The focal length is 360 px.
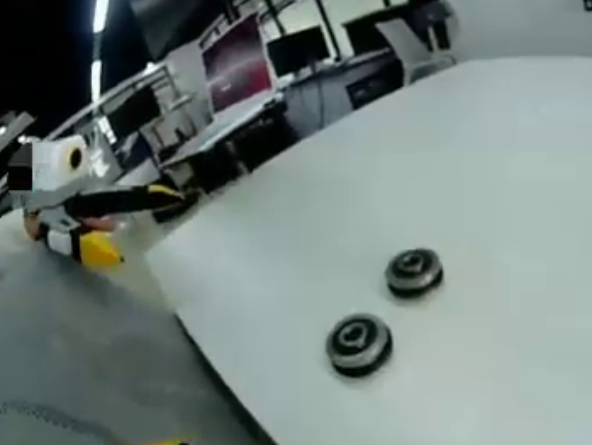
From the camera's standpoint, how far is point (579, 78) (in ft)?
2.169

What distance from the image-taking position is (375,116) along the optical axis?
0.873 metres

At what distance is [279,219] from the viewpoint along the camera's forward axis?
512mm

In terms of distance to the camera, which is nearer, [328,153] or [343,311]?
[343,311]

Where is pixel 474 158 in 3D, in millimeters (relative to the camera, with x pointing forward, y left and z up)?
(436, -234, 92)

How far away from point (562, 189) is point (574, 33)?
2098 mm

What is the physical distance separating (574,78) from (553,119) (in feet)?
1.330

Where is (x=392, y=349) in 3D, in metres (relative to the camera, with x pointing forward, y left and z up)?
(0.222, -0.063, -0.084)

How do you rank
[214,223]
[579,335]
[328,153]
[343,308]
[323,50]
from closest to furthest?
1. [579,335]
2. [343,308]
3. [214,223]
4. [328,153]
5. [323,50]

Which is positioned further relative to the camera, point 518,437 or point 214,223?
point 214,223

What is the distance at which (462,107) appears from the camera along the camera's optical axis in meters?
0.689

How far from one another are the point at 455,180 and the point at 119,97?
5.432 meters

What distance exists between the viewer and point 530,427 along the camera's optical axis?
0.133 metres

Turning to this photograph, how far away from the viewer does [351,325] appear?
0.785 feet

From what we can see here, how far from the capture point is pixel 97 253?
0.323 m

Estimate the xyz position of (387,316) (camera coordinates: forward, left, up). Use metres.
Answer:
(0.256, -0.068, -0.071)

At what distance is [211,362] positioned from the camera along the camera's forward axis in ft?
1.000

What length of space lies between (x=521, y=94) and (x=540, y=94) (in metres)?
0.044

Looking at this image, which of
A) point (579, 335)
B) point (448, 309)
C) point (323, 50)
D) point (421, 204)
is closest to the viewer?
point (579, 335)

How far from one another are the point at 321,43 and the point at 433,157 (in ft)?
8.671

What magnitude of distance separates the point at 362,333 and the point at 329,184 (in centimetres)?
35.1

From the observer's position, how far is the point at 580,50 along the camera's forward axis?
4.924ft

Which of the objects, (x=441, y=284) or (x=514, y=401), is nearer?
(x=514, y=401)
